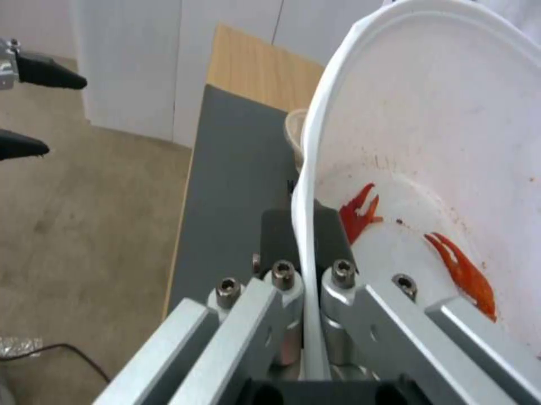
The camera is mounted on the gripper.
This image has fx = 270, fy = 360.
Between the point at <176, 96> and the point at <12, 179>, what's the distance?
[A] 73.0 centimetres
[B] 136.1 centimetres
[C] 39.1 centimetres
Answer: A
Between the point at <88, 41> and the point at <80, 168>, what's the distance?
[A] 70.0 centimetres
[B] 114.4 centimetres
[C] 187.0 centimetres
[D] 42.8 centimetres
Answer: D
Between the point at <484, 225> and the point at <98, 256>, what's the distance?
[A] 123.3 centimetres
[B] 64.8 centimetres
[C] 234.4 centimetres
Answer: A
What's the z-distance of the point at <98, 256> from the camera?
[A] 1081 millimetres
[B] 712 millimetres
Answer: A
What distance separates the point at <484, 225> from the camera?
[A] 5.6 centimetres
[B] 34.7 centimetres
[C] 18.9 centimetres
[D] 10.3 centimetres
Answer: C
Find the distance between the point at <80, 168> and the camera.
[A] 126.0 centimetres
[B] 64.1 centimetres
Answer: A
